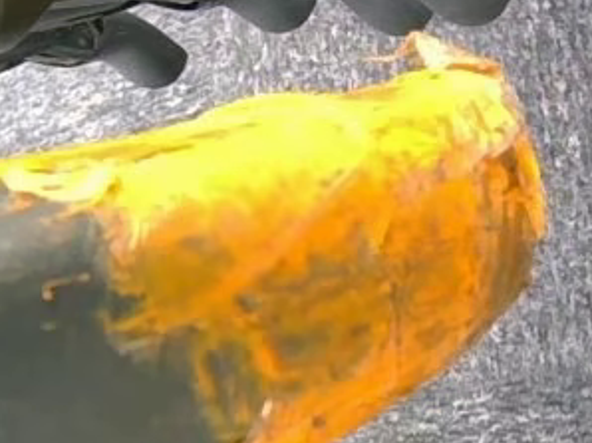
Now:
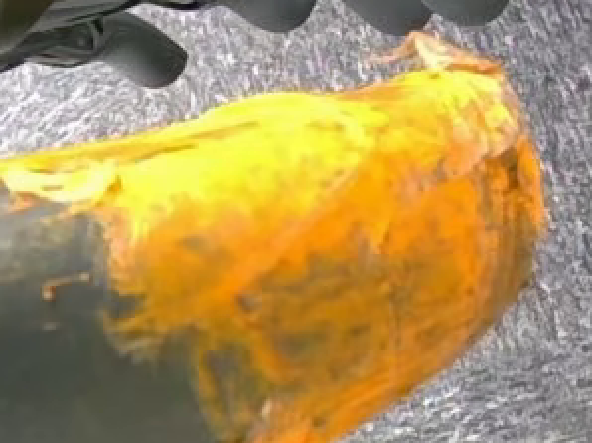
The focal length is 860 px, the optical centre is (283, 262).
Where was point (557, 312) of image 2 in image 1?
out of view
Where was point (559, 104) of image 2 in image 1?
out of view
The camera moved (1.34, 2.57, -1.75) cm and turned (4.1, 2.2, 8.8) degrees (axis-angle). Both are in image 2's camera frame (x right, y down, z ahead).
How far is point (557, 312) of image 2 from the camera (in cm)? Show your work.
Match in image 1: out of view, so can't triangulate
Estimated depth ≈ 60.7 cm
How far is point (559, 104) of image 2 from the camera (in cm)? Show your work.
Match in image 1: out of view, so can't triangulate
Estimated depth ≈ 62.3 cm
